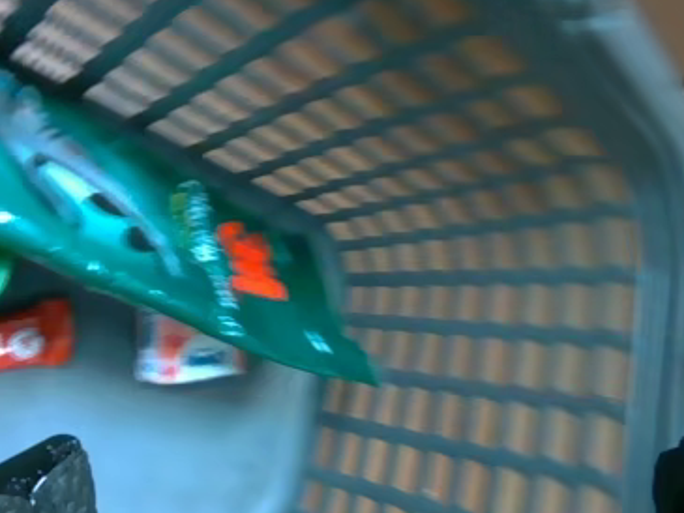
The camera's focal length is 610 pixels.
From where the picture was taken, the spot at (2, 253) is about 0.234 meters away.
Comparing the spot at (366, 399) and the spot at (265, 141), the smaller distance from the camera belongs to the spot at (265, 141).
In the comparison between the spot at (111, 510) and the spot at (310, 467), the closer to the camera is the spot at (111, 510).
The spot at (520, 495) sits 0.312 meters from the camera.
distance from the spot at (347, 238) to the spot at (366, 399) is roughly 0.109 meters
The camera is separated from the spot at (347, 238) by 0.423 meters.
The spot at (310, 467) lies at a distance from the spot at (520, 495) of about 0.146 meters.
